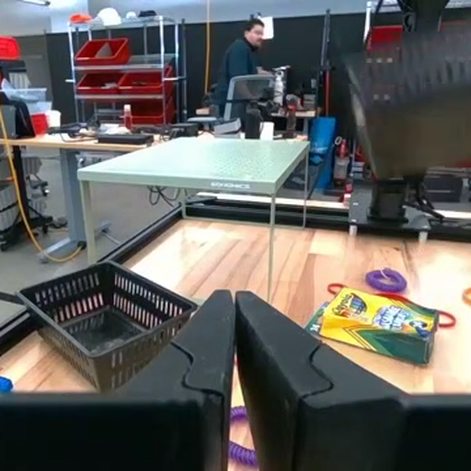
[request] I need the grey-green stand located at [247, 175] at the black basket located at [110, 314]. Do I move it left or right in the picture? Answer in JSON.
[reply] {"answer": "left"}
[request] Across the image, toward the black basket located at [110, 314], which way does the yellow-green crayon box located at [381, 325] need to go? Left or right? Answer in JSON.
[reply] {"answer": "left"}
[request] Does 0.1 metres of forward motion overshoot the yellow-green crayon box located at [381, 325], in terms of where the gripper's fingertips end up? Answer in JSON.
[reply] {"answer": false}
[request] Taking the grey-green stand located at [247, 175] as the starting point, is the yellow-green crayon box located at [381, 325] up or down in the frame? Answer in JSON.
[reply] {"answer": "down"}
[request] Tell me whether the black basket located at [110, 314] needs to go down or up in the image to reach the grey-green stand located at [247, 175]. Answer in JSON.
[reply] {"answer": "up"}
